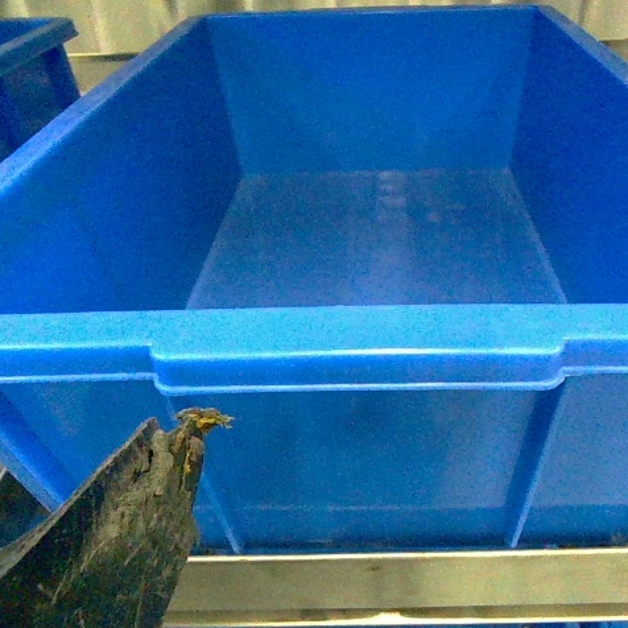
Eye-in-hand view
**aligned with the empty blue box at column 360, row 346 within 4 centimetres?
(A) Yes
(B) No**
(A) Yes

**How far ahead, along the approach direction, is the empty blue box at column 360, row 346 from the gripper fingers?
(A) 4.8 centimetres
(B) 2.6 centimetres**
(A) 4.8 centimetres

